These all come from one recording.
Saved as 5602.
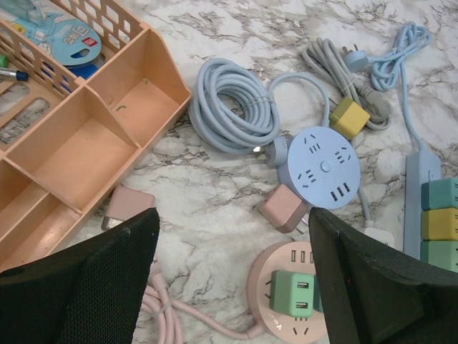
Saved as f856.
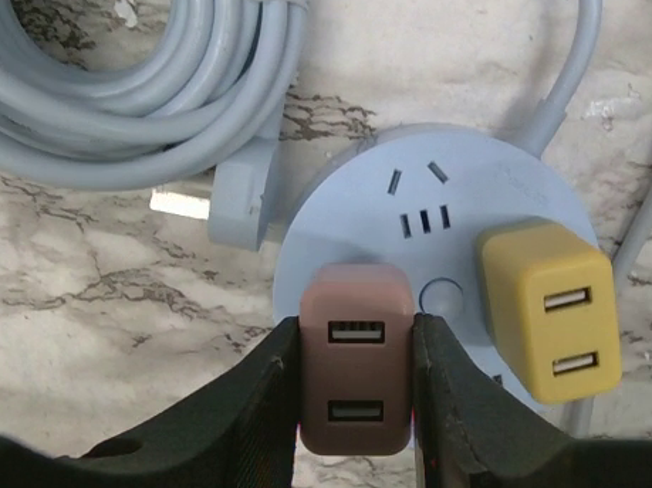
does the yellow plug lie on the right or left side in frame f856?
right
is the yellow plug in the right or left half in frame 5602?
right
